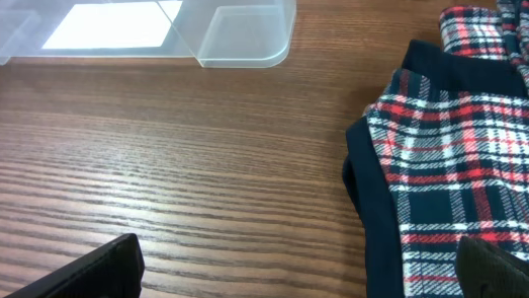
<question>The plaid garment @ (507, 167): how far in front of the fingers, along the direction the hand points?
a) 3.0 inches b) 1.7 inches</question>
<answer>a</answer>
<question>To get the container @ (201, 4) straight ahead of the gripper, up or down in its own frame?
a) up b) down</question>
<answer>a</answer>
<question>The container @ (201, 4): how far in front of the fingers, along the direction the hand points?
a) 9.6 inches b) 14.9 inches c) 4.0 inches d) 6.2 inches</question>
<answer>d</answer>
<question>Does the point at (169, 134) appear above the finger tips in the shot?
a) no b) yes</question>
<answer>b</answer>
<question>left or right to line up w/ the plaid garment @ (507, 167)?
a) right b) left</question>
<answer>a</answer>
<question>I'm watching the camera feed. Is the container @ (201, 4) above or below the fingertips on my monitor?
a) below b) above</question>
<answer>b</answer>
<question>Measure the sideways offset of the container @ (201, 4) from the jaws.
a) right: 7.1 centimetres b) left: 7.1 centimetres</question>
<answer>b</answer>
